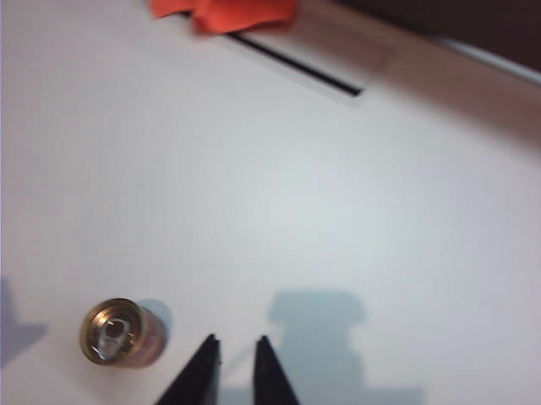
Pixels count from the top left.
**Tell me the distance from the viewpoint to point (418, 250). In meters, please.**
0.416 m

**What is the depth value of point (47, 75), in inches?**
21.1 in

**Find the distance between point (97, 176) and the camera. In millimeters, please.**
466 mm

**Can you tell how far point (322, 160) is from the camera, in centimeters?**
46.5 cm

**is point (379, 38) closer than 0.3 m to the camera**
nope

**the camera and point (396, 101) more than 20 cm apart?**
yep

